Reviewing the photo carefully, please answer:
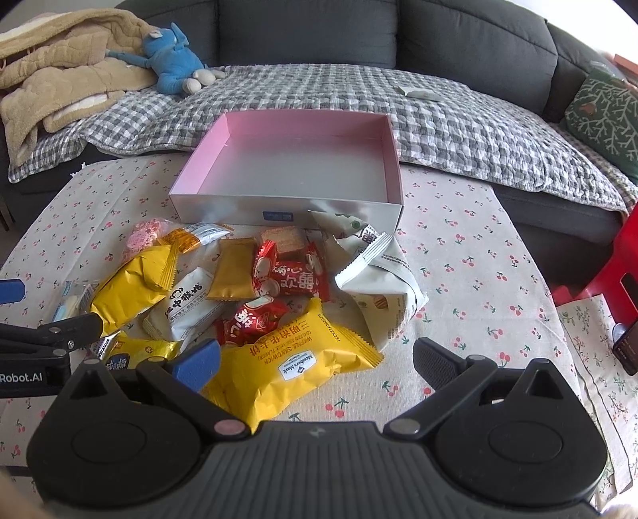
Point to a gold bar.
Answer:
(233,276)

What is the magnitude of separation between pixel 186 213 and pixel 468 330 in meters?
0.319

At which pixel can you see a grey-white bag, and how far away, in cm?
(379, 268), 21.5 cm

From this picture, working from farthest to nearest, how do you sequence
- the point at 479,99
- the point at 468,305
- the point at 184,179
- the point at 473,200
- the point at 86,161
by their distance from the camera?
the point at 479,99 → the point at 86,161 → the point at 473,200 → the point at 184,179 → the point at 468,305

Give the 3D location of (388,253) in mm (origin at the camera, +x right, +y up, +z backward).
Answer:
(57, 14, -229)

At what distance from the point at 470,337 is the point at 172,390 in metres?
0.245

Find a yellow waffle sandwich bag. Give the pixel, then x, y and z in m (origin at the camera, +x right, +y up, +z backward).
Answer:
[295, 359], at (-0.012, -0.054, -0.176)

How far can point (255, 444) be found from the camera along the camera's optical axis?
5.1 centimetres

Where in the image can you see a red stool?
[614,272]

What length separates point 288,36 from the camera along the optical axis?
2.224 feet

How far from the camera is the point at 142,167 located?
0.430 m

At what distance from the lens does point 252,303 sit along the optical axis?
212 mm

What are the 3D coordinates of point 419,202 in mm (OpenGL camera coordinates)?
(135, 90, -365)

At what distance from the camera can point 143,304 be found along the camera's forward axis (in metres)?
0.218

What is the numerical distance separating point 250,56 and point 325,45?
23.0cm

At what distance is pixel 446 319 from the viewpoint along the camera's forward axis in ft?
0.816

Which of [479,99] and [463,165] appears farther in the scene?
[479,99]

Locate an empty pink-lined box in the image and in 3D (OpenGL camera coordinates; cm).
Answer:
(295,176), at (-2.6, 12.1, -36.6)

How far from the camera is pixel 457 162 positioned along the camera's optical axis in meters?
0.409

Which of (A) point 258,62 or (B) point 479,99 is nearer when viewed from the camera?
(B) point 479,99

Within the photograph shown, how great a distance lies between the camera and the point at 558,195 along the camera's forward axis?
403 mm

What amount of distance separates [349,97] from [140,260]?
0.424 metres
